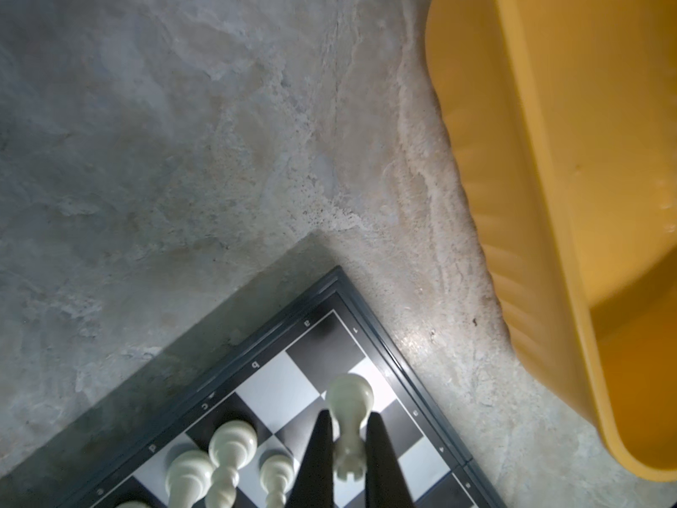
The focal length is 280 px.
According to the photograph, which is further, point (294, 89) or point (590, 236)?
point (590, 236)

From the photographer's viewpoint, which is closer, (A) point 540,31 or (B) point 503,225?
(B) point 503,225

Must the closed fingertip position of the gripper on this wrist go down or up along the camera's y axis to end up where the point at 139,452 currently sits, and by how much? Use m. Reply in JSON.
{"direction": "down", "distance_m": 0.027}

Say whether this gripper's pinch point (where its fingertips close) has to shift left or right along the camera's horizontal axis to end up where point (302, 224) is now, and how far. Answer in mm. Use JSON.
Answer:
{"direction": "left", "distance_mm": 19}

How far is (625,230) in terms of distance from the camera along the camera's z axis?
173 millimetres

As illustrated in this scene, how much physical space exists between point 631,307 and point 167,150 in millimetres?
284

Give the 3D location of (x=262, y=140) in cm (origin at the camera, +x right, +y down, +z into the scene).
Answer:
(-3.5, -4.9, 13.5)

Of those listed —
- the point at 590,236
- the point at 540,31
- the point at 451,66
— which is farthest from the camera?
the point at 590,236

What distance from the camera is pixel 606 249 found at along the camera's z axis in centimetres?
17.2

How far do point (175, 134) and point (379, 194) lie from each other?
0.097 m

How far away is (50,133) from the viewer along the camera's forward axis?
12.2cm

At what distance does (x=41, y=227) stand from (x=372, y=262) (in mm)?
149

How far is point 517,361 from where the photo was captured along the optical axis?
0.175 m

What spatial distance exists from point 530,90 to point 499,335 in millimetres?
132

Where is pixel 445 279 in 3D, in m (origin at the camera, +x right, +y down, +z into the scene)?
(0.061, 0.014, 0.159)

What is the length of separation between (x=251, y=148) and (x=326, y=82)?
0.151ft

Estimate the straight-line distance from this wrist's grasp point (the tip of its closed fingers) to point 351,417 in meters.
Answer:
0.005

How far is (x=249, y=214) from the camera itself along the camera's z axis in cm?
13.8

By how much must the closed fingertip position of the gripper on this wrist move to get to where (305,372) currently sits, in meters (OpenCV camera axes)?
(-0.016, -0.002, 0.038)

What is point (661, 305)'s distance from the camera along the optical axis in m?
0.182

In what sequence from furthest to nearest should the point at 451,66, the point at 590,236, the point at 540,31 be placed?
the point at 590,236
the point at 540,31
the point at 451,66

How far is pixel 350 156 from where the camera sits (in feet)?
0.468

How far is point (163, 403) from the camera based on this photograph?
14.2cm

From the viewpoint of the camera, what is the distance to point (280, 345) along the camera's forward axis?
0.128 m

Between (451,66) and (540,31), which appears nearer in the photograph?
(451,66)

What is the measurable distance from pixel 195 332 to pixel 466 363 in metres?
0.152

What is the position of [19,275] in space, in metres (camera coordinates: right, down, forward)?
(-0.138, 0.009, 0.126)
